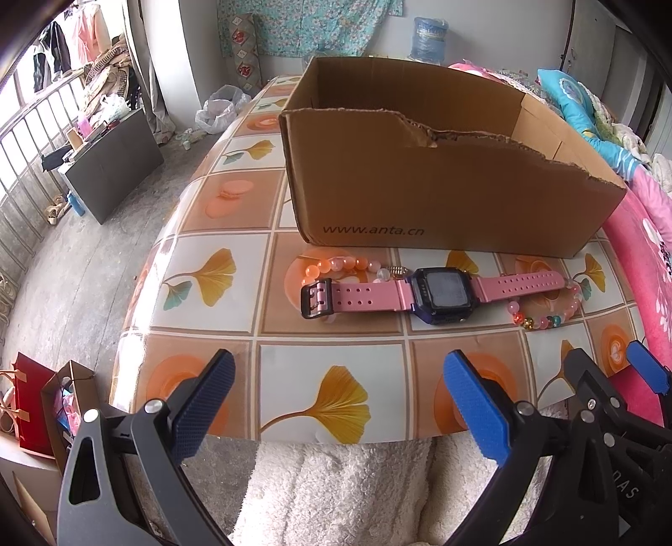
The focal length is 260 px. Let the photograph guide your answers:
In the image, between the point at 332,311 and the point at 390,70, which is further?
the point at 390,70

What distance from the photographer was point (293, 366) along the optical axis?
0.156m

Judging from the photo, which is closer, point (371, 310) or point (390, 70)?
point (371, 310)

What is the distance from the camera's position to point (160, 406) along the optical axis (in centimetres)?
6.3

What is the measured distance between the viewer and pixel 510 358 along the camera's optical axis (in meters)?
0.154

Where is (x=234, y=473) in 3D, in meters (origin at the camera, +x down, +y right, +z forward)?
(0.453, -0.241, 0.457)

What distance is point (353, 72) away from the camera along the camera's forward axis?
240 mm

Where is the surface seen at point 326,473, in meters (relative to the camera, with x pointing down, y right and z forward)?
(0.125, -0.006, 0.136)

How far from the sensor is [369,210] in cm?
17.1

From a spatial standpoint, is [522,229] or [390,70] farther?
[390,70]

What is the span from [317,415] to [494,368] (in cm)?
12.6

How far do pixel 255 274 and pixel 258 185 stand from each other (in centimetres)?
11.4

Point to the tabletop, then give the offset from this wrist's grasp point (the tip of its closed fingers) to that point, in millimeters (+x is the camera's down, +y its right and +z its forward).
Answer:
[210,336], offset (3, -88, 34)

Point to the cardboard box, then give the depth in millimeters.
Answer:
[441,198], 156 millimeters

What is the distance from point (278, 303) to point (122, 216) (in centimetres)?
136.0

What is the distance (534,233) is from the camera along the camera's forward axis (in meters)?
0.176

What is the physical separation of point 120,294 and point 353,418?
1021 mm

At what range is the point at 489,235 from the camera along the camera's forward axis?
18.5 cm

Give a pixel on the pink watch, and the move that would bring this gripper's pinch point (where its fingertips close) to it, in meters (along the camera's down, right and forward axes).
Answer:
[437, 290], offset (-0.030, 0.069, 0.037)

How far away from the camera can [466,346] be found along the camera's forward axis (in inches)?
6.33
